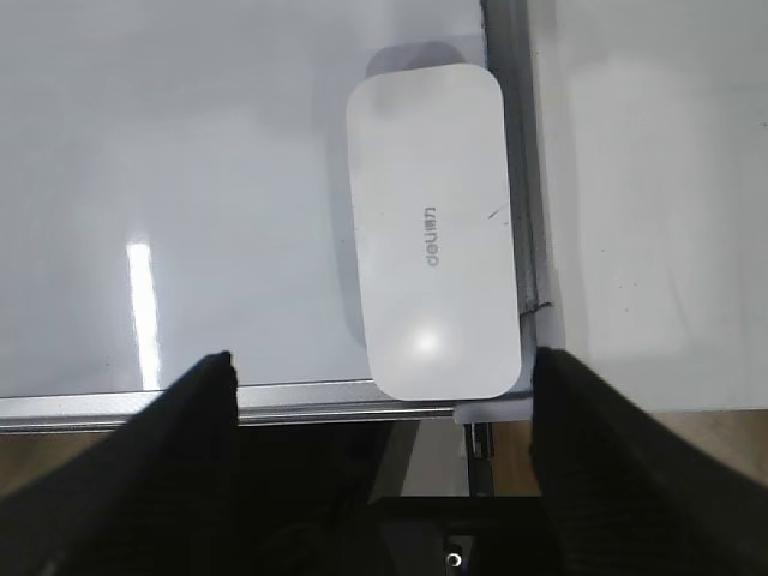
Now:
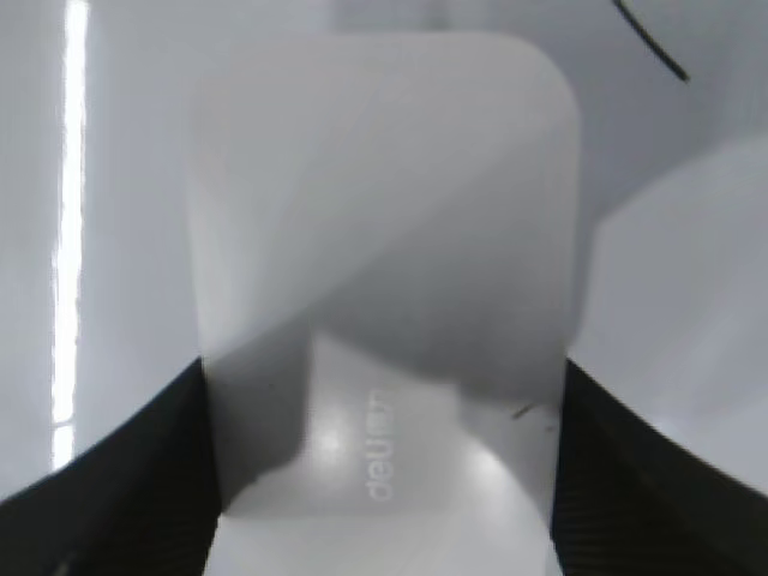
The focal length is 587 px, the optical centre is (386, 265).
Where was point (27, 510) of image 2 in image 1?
on the gripper
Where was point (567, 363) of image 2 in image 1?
on the gripper
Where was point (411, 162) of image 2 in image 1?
out of view
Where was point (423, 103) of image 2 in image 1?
out of view
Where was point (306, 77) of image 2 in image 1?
out of view
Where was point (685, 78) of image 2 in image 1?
out of view
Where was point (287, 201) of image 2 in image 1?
out of view
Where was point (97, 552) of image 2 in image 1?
on the gripper
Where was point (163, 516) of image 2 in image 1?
on the gripper
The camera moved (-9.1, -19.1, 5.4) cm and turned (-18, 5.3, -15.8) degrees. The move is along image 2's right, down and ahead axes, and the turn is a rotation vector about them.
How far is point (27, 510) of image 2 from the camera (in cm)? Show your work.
In image 1: it moves with the camera, so can't triangulate
Estimated depth ≈ 6.9 cm
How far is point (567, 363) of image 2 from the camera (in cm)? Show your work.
In image 1: it moves with the camera, so can't triangulate
Estimated depth ≈ 11.1 cm
